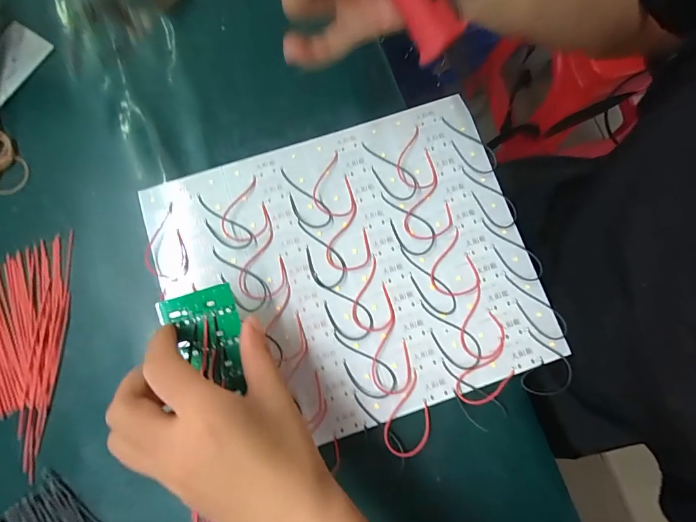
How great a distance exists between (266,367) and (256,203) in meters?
0.141

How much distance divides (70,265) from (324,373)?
0.218m

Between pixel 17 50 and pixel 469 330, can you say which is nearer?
pixel 469 330

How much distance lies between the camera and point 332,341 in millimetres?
296

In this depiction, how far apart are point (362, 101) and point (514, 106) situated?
667 millimetres

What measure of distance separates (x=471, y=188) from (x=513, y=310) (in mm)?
102

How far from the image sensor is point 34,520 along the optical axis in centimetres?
26.3

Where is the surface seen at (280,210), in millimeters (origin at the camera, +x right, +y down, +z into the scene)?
(-54, -40, 315)

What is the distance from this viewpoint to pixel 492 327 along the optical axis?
29.9 cm

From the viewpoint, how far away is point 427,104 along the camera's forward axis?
33.2cm

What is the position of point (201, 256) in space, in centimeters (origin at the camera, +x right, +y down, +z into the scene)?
(-11.5, -0.3, 30.8)

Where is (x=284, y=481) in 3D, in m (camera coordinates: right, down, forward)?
(-0.031, 0.109, 0.194)

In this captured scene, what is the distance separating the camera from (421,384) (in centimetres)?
29.0

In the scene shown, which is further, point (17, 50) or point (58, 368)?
point (17, 50)

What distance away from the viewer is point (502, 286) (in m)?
0.305

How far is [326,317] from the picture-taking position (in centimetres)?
30.0

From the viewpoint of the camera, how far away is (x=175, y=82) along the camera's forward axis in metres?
0.326

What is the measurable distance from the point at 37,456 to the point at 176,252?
0.170 m

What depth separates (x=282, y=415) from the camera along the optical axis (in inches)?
8.25

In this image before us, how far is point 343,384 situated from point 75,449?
197 mm
